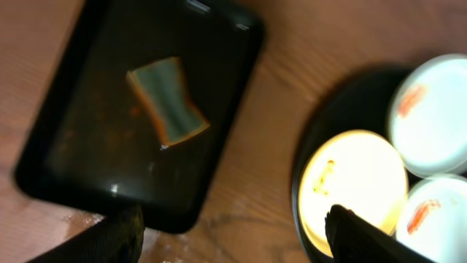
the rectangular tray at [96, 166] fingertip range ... 237 millimetres
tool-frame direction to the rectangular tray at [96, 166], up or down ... down
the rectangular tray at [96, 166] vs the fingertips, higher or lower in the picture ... higher
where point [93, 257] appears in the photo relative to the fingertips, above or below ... below
